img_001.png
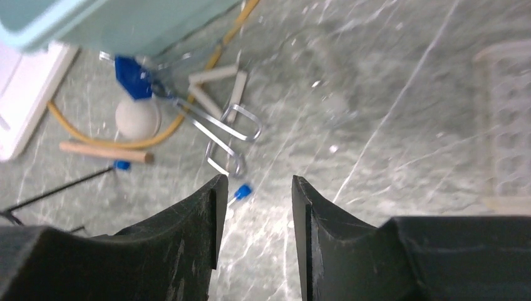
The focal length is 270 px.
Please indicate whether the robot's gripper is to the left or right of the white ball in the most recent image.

right

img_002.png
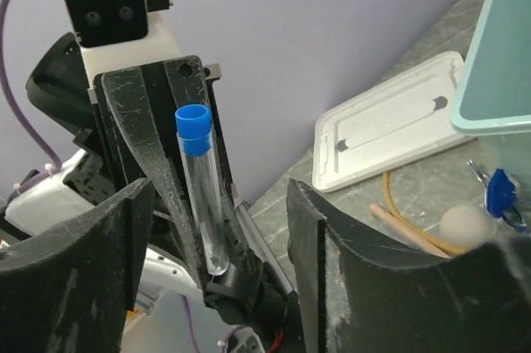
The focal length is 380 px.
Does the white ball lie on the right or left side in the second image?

right

